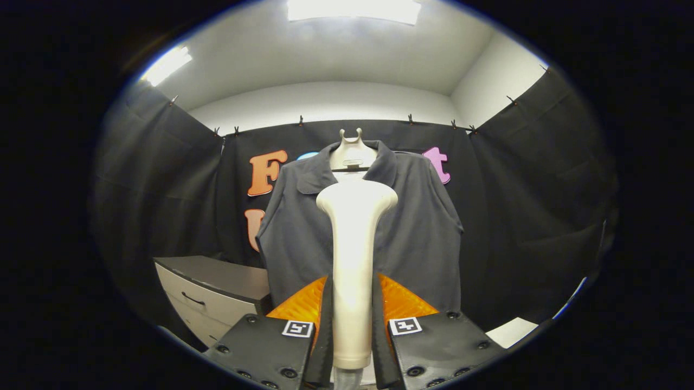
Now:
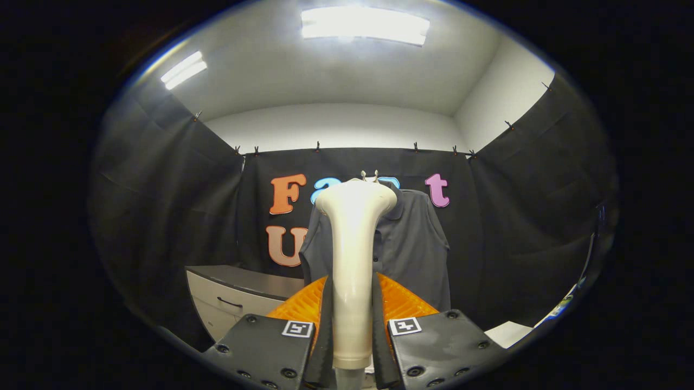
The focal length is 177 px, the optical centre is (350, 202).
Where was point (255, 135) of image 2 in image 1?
[236, 116]
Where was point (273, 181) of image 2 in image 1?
[252, 160]
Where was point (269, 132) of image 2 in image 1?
[250, 112]
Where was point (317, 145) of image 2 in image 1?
[300, 119]
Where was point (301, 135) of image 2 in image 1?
[284, 112]
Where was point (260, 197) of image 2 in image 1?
[239, 178]
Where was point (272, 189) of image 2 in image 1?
[251, 168]
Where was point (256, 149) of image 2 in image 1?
[236, 129]
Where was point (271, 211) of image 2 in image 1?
[249, 193]
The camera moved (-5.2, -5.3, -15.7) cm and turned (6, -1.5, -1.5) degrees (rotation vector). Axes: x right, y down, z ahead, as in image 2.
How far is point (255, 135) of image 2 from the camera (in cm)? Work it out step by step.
Same point in image 1: (236, 116)
Lens distortion: too large to triangulate
Estimated depth ≈ 221.3 cm
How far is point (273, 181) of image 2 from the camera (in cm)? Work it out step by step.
Same point in image 1: (252, 160)
Lens distortion: too large to triangulate
Estimated depth ≈ 127.8 cm
